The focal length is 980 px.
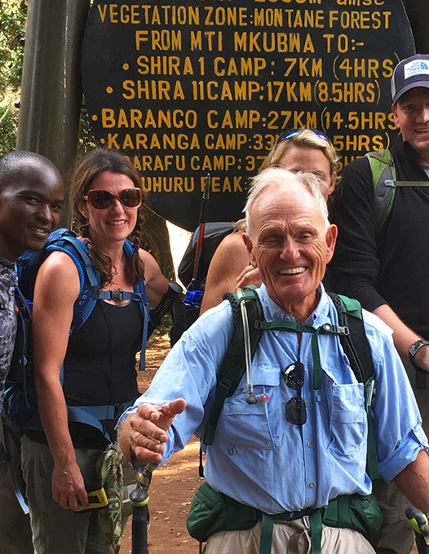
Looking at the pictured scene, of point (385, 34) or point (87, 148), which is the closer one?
point (385, 34)

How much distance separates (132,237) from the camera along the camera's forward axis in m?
4.14

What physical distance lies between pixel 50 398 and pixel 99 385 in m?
0.26

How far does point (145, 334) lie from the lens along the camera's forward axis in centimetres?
388

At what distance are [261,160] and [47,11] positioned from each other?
3.67 feet

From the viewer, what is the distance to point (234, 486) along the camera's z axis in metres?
2.74

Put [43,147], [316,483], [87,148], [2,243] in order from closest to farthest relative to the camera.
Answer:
[316,483], [2,243], [43,147], [87,148]

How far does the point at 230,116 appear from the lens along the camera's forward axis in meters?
4.55

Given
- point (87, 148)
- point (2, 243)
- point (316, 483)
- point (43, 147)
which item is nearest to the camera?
point (316, 483)

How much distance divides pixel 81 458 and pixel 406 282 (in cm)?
140

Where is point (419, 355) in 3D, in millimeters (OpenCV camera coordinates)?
(745, 283, 3513)

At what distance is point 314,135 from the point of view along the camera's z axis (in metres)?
3.79

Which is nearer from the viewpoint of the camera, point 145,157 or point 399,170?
point 399,170

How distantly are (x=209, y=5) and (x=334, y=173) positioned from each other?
1.20 m

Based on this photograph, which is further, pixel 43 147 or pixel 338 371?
pixel 43 147

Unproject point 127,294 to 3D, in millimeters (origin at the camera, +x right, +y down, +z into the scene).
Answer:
(-328, 70, 3789)

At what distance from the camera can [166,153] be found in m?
4.52

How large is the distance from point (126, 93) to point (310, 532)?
8.09 feet

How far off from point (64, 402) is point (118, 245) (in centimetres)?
64

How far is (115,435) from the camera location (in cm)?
377

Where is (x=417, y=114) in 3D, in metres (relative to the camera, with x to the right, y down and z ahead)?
(0.78, -0.61, 3.79)

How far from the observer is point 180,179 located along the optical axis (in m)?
4.53

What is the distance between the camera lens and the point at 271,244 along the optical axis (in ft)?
9.05
